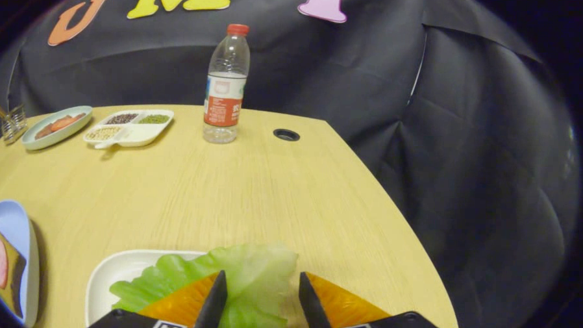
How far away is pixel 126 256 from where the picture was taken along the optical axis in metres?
0.12

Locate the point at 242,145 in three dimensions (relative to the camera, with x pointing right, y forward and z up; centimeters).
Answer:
(-8.6, 36.5, 4.0)

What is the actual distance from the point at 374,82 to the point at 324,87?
0.631 ft

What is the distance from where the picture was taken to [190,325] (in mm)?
59

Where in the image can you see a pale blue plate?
(20, 221)

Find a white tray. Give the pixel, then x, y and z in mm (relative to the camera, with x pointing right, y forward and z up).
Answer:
(112, 276), at (-150, 99, -104)

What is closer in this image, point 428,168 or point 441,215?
point 441,215

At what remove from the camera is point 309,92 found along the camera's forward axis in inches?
27.21

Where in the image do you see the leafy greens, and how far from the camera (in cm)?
(234, 299), 11.8 cm

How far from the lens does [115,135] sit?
277 millimetres

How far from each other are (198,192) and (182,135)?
179mm

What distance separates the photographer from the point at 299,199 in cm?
27.2

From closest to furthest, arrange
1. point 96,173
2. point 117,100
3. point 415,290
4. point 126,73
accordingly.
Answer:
point 415,290, point 96,173, point 126,73, point 117,100

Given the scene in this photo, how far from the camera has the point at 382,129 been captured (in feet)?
2.53

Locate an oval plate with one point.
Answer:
[56, 126]

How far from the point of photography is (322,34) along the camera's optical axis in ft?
1.86

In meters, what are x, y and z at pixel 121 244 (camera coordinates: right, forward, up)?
(-0.166, 0.139, -0.086)

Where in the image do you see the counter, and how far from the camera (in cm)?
(241, 202), 24.0 cm

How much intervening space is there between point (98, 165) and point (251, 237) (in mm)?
276

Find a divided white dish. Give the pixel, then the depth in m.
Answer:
(129, 128), 0.307 m

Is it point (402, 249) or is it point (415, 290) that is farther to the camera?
point (402, 249)

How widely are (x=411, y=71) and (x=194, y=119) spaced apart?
2.536 ft

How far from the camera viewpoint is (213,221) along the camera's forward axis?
0.666 ft
